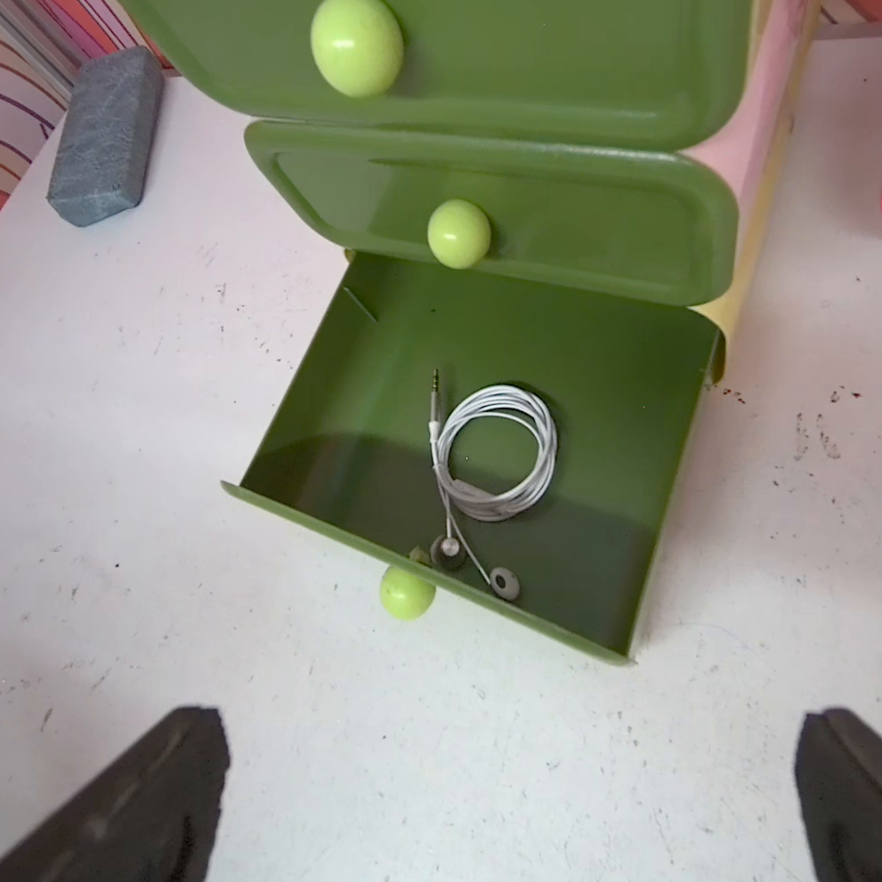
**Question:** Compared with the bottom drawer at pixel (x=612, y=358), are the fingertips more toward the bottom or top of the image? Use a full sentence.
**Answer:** The fingertips are nearer the bottom of the image than the bottom drawer at pixel (x=612, y=358).

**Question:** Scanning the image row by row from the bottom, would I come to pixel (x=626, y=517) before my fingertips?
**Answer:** No.

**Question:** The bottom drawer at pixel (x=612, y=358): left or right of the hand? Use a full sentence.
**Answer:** Horizontally, the bottom drawer at pixel (x=612, y=358) is offset from the gripper to the right.

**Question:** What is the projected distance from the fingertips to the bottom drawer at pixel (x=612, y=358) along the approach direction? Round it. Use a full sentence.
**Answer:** Looking down the gripper's axis, the fingertips are behind the bottom drawer at pixel (x=612, y=358) by 9 inches.

